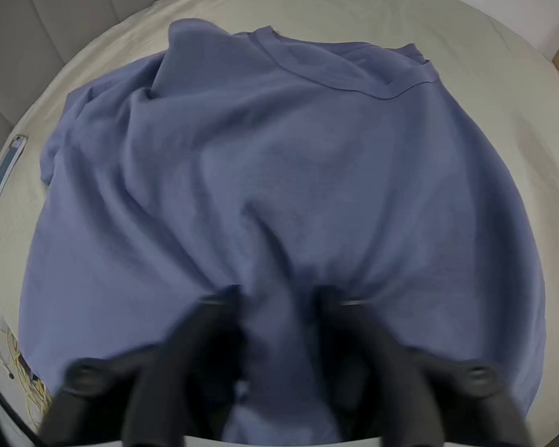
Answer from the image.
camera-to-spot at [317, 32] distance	20.1 centimeters
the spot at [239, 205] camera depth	14.7 centimeters
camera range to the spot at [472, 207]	14.8 centimeters
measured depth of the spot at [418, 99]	17.2 centimeters
